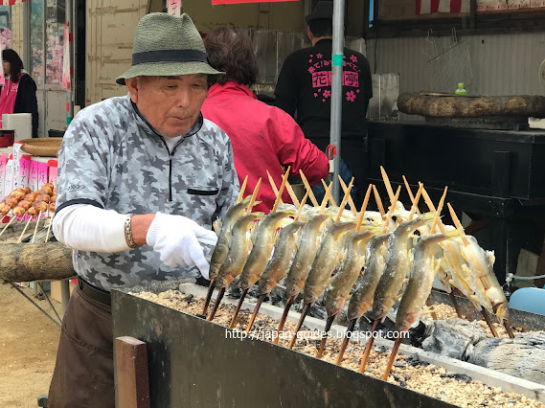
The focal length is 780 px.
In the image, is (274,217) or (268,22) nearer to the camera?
(274,217)

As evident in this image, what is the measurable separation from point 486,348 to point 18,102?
381 inches

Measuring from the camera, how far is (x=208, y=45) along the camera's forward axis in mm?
3926

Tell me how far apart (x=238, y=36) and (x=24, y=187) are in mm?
2620

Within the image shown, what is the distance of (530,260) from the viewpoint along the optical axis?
572cm

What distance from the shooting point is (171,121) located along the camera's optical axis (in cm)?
266

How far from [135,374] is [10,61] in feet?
30.1

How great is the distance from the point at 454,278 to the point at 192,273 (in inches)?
43.2

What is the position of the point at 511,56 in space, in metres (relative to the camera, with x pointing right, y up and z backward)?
(2.28, 1.41, -7.37)

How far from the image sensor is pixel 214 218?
9.75 feet

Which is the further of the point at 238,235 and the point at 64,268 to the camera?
the point at 64,268

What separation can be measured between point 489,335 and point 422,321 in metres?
0.20

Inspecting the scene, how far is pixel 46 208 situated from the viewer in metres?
5.06

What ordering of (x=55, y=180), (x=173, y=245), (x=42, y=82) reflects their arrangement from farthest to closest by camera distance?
(x=42, y=82)
(x=55, y=180)
(x=173, y=245)

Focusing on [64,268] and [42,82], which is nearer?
[64,268]

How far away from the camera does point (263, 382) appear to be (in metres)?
2.07

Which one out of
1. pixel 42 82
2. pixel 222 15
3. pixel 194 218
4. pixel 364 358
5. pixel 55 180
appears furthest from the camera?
pixel 42 82

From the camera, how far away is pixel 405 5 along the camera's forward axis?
8.41 m

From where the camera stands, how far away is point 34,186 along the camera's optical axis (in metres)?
5.96

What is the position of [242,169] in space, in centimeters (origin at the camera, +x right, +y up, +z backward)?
(-15, 18, -402)

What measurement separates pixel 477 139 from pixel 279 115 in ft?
7.05

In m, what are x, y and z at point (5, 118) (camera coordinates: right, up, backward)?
(-2.49, 0.80, -7.27)

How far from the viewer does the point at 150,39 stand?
2616mm
